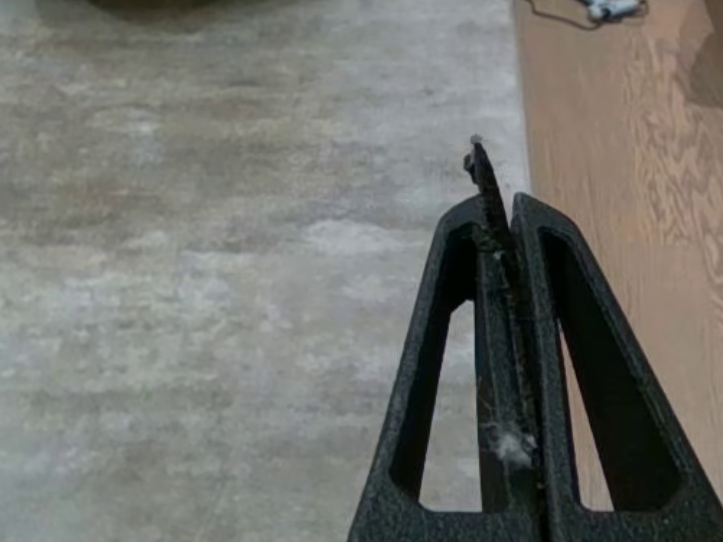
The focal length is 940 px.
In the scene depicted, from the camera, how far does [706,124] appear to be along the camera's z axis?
1697 mm

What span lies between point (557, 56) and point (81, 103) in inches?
36.82

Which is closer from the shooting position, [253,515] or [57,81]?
[253,515]

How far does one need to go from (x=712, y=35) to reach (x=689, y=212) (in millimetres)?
539

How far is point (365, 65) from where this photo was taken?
6.135ft

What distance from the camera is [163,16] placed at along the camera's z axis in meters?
2.02

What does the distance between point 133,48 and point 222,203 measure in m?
0.52

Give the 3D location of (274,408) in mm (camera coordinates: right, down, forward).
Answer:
(-121, 196, 1334)

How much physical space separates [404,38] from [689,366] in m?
0.94

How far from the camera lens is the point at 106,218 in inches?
63.72

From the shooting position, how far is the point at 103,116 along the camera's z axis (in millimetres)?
1807

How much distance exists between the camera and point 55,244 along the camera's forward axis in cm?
158.3

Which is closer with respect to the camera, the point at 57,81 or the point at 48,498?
the point at 48,498

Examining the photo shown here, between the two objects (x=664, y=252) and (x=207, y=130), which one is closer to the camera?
(x=664, y=252)

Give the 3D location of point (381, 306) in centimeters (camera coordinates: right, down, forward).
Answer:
(3.3, 5.6, 144.6)

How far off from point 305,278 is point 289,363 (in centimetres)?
16.5

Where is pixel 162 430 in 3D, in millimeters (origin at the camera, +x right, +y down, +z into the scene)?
(-276, 224, 1325)

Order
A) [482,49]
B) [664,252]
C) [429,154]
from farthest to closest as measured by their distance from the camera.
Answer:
[482,49] > [429,154] > [664,252]

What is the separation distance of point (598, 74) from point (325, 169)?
0.59 meters

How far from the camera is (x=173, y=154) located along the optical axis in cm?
171.8

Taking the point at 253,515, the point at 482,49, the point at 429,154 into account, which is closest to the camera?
the point at 253,515

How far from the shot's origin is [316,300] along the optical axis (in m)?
1.47

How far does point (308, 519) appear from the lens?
1216 millimetres
